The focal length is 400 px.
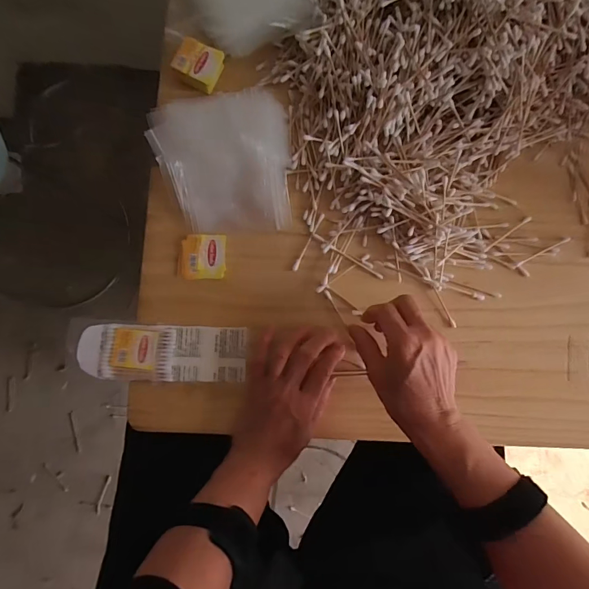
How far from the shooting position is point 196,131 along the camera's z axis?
1.343ft

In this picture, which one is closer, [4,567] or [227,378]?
[227,378]

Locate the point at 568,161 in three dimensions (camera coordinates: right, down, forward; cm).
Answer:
(30.7, -14.9, 44.7)

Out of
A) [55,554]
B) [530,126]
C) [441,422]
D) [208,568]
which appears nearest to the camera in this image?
[208,568]

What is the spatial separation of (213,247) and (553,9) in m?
0.415

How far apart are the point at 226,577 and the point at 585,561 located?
0.779ft

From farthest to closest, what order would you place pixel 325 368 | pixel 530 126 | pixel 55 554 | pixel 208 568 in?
pixel 55 554, pixel 530 126, pixel 325 368, pixel 208 568

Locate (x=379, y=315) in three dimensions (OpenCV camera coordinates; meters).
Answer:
(0.079, 0.019, 0.367)

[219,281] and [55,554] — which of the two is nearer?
[219,281]

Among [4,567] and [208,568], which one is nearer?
[208,568]

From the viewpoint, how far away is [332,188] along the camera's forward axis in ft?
1.438

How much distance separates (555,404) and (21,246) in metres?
1.011

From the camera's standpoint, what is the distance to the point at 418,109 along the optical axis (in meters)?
0.416

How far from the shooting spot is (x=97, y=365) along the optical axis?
410mm

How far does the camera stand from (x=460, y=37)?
1.299 ft

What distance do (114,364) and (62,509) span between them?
26.09 inches

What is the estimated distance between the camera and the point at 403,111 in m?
0.405

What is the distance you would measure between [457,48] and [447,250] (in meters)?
0.202

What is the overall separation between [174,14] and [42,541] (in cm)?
100.4

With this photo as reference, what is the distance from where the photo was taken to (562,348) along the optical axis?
422 millimetres

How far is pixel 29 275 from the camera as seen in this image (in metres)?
0.868

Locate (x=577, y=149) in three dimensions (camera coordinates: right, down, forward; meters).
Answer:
(0.317, -0.162, 0.447)

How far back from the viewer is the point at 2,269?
0.848 metres
